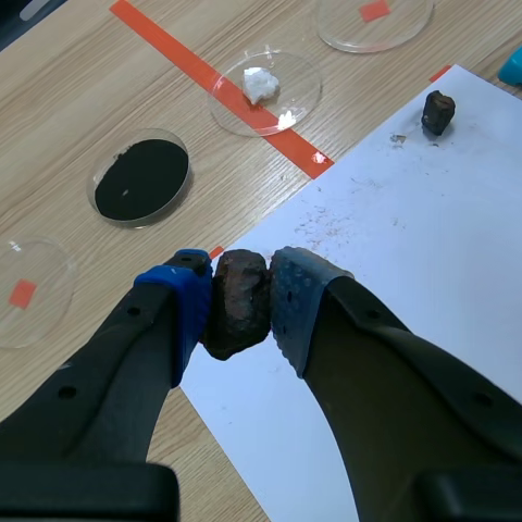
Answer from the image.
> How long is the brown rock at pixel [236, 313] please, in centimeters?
3.7cm
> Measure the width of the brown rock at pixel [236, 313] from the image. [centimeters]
2.0cm
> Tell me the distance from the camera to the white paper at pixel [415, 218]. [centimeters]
27.5cm
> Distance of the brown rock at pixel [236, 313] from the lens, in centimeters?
14.3cm
